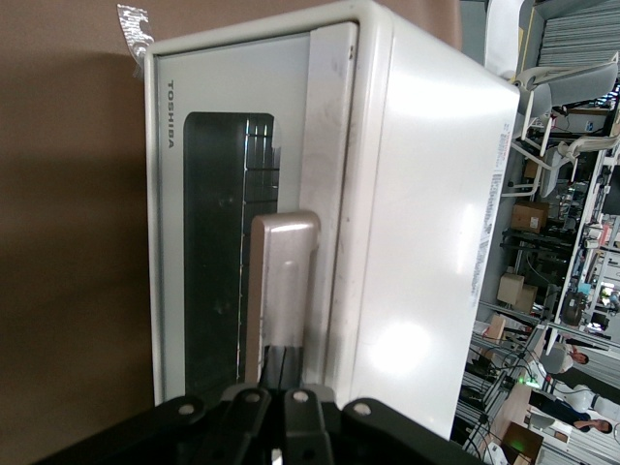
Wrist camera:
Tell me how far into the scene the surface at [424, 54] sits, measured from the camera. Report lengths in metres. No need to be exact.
0.16
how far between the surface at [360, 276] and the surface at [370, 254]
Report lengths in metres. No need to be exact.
0.01
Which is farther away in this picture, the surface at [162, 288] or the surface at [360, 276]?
surface at [162, 288]
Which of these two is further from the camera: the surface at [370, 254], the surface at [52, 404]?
surface at [52, 404]
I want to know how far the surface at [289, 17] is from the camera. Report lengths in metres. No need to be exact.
0.16
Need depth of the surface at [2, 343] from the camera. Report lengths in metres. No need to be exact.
0.25
